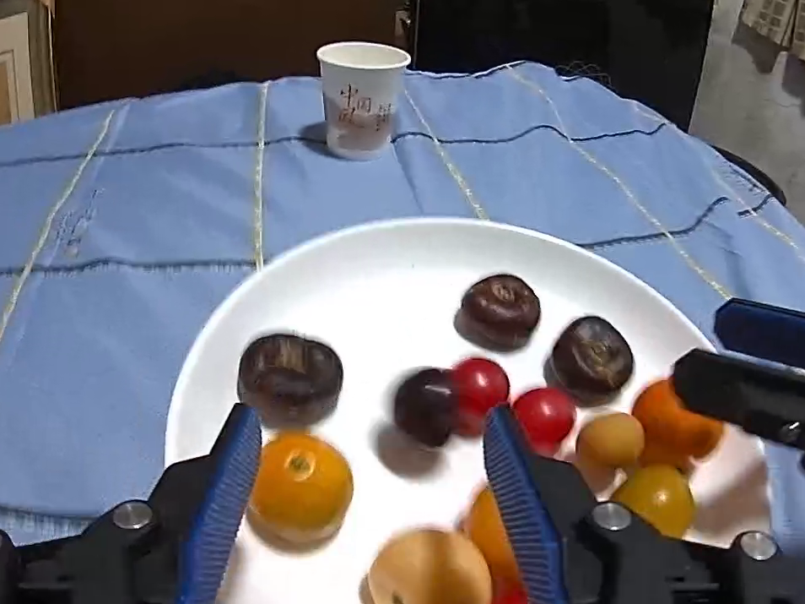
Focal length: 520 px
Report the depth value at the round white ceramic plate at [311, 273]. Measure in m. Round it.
0.25
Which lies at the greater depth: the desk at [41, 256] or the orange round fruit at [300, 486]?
desk
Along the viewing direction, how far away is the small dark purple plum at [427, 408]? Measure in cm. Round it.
20
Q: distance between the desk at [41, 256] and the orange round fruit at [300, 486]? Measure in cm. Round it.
25
